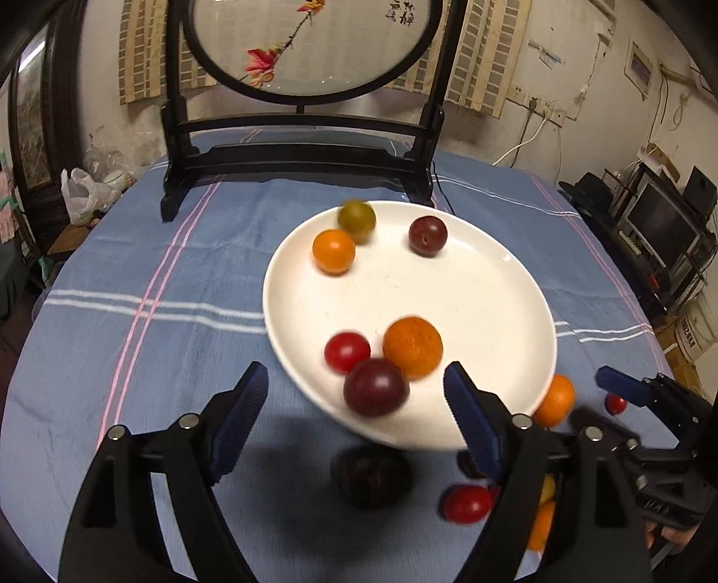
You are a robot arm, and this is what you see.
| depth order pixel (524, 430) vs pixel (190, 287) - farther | pixel (190, 287) |
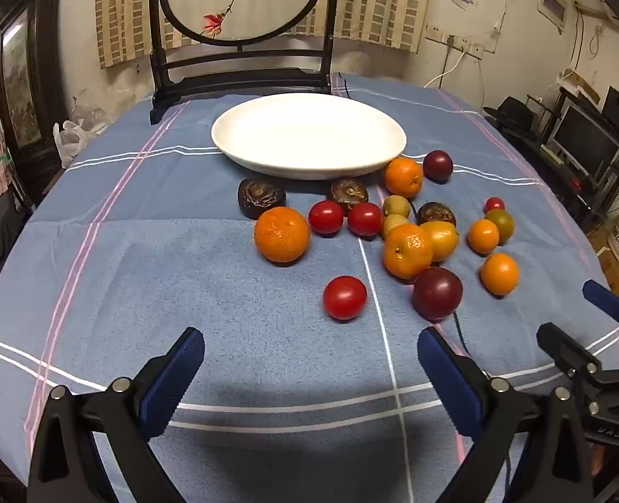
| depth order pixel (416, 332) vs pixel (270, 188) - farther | pixel (270, 188) |
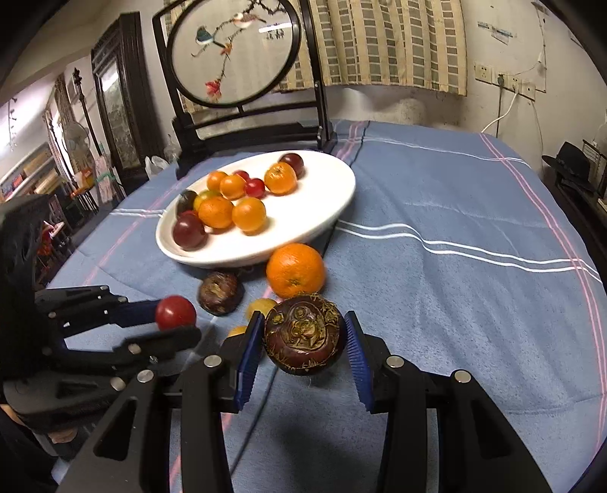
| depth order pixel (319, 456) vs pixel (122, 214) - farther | pixel (122, 214) |
